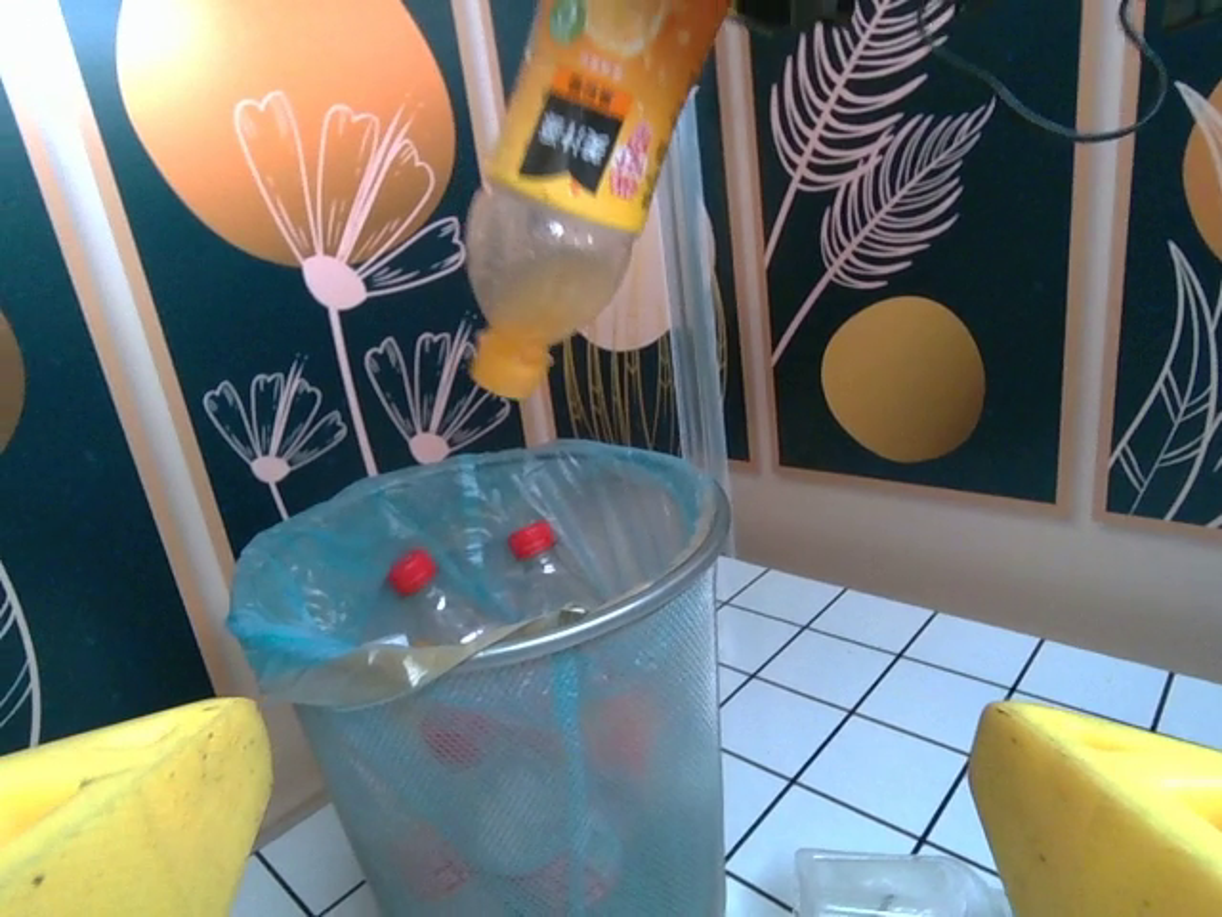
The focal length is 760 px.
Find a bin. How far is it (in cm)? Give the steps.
Pixel: (545, 782)
Edges: (260, 679), (715, 679)
Size in the image = 715 - 260 = 455 px
True size ≈ 21.2 cm
Depth = focal length * true size / size in the image = 760 * 21.2 / 455 = 35.4 cm
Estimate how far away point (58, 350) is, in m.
0.49
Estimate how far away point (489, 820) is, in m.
0.33
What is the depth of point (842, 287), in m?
0.81
